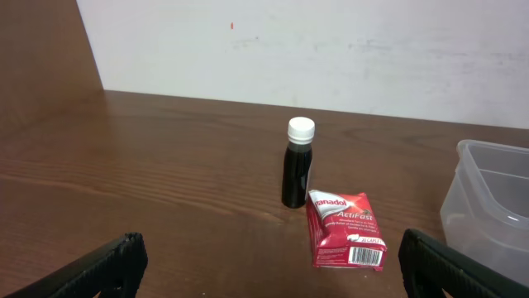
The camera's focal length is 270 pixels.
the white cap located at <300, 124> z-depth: 11.8in.
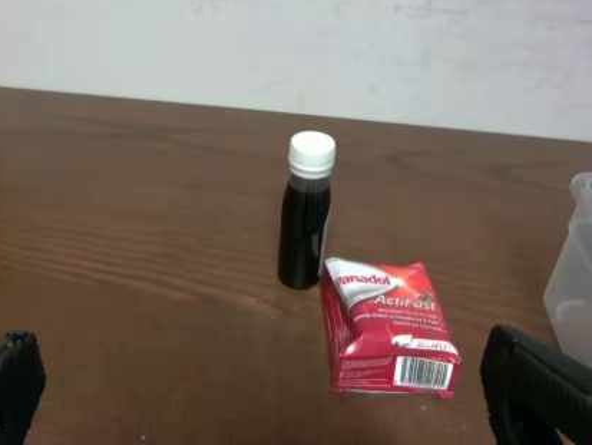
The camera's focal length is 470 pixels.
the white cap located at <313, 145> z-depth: 11.8in.
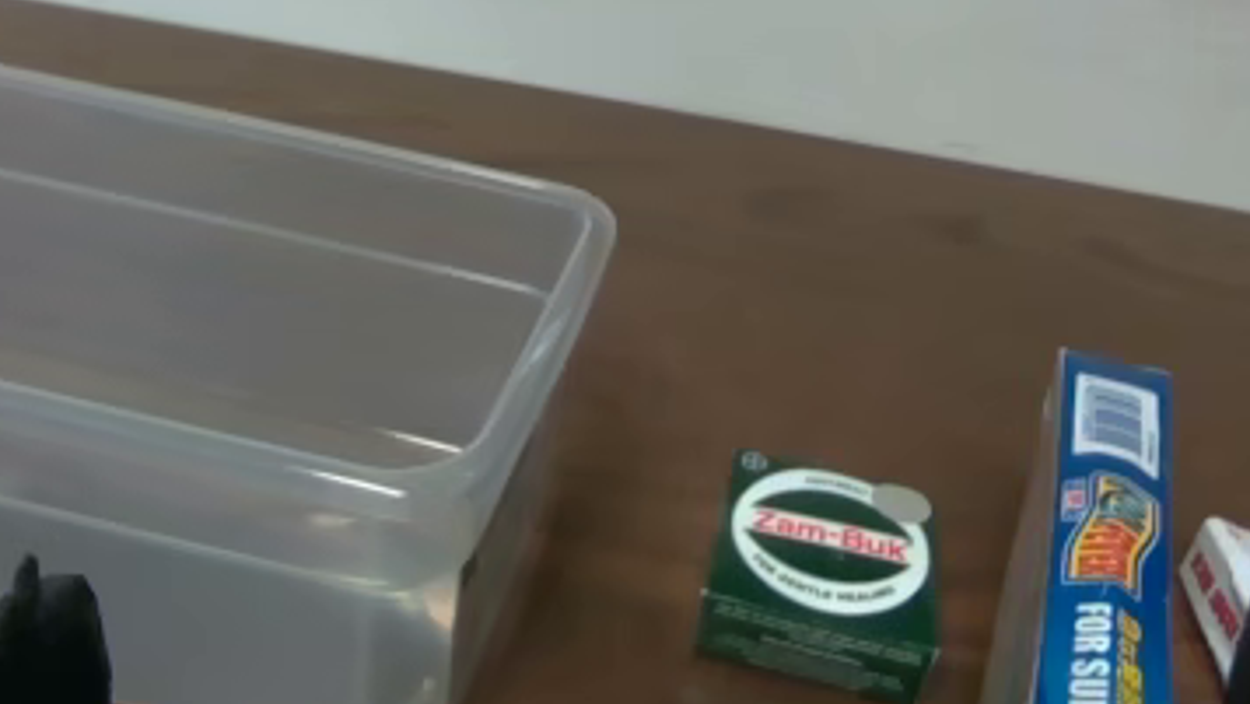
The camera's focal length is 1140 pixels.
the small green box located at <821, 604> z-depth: 11.7in.
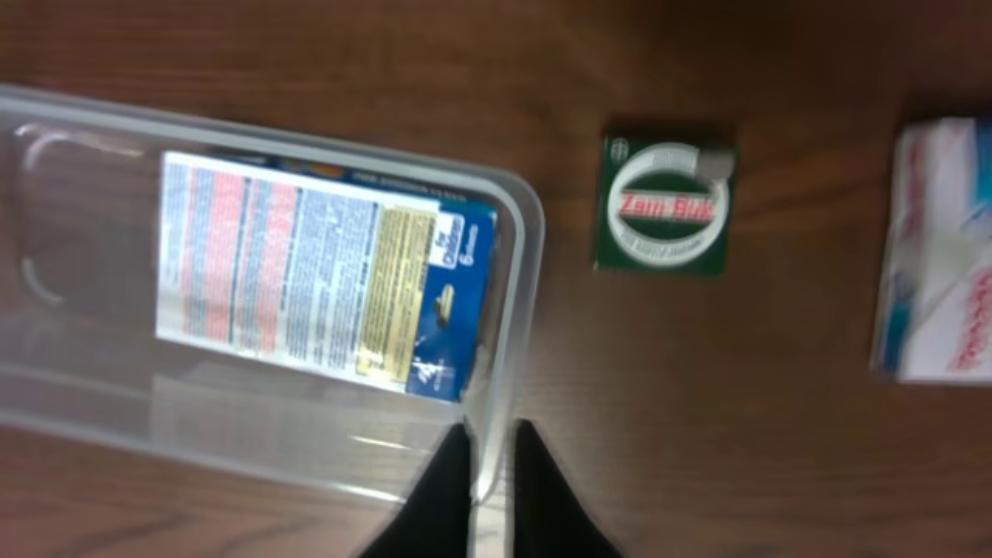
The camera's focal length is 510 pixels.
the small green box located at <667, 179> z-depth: 9.4in.
